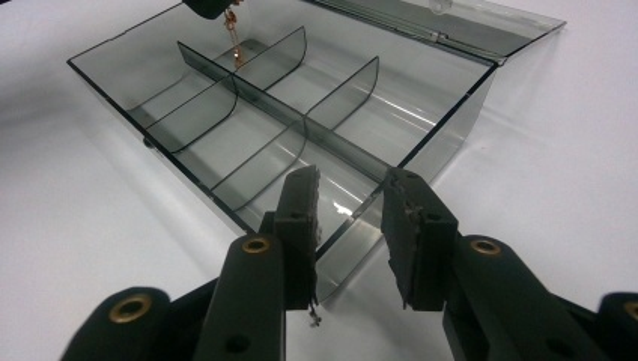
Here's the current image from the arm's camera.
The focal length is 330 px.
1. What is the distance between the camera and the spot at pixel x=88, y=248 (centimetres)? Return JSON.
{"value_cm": 15.9}
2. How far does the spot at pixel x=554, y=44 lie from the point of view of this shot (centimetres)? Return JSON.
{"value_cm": 21.3}
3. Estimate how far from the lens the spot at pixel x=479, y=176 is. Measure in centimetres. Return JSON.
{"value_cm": 15.9}
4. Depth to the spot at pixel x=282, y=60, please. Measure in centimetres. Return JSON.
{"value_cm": 21.2}
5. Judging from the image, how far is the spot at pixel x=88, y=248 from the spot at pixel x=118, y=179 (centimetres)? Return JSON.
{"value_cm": 4.2}
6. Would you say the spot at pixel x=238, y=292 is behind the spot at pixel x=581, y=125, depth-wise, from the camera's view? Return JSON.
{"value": false}
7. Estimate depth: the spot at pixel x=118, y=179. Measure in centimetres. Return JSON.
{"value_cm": 18.3}
